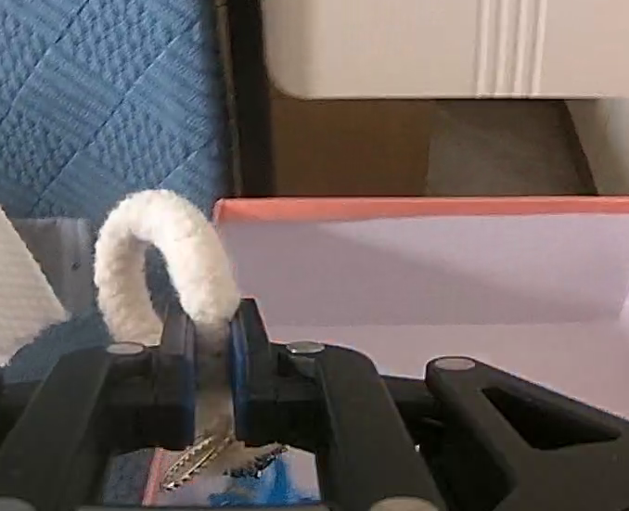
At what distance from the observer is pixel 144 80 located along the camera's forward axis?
408 millimetres

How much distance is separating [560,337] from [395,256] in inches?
5.89

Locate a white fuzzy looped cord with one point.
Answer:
(160,262)

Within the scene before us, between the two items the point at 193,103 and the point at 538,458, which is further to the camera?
the point at 193,103

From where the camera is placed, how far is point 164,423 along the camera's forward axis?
9.4cm

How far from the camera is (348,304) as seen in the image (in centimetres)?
49.5

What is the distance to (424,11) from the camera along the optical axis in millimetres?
378

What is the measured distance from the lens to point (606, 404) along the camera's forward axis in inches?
17.58

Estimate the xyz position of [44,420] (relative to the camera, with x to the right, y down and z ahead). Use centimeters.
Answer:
(-3.1, 2.0, 7.5)

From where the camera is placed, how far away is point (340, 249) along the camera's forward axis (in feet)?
1.493

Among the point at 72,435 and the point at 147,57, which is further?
the point at 147,57

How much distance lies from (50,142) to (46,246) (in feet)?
0.316

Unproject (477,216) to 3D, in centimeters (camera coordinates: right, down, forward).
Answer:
(10.6, -2.3, 43.7)

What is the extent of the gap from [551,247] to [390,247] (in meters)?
0.113

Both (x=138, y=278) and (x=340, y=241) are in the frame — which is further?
(x=340, y=241)

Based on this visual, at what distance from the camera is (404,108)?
928mm

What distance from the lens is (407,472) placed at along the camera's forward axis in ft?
0.227

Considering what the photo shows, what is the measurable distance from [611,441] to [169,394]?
0.059 m
